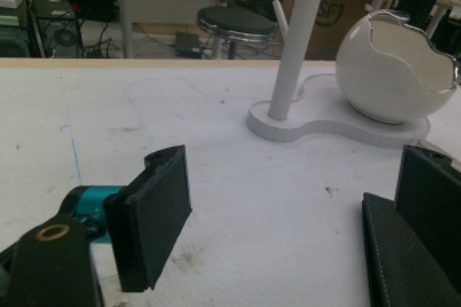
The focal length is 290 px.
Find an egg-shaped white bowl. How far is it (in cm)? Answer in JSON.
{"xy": [396, 75], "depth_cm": 27.8}
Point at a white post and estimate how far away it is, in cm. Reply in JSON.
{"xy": [295, 51], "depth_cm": 25.2}
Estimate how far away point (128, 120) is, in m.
0.252
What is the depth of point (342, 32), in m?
2.519
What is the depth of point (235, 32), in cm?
105.7
